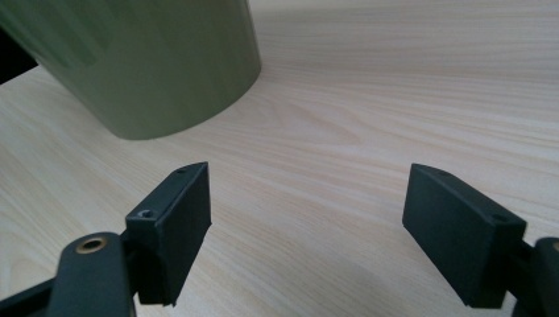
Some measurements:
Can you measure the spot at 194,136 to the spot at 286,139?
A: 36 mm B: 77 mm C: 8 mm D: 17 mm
B
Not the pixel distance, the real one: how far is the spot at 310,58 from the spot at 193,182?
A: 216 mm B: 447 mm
A
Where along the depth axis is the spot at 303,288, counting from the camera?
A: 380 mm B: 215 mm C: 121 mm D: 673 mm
C
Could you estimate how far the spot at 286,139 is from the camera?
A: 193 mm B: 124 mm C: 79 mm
A
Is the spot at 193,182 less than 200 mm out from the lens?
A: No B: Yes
B
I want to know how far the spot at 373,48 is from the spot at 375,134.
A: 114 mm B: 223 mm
A
